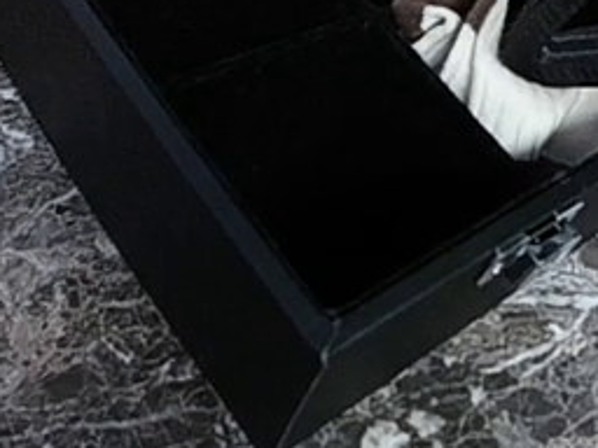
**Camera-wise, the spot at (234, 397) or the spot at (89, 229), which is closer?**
It looks like the spot at (234, 397) is nearer.

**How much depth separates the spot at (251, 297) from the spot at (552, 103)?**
About 7.2 cm further away.

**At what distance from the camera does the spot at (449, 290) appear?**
Its depth is about 17.6 cm.

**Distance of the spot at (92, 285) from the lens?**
Maybe 23.3 cm.

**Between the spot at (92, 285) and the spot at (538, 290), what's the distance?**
approx 14.4 cm

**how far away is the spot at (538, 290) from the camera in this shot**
26.0 cm from the camera.

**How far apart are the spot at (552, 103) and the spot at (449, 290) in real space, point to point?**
About 9.5 cm.

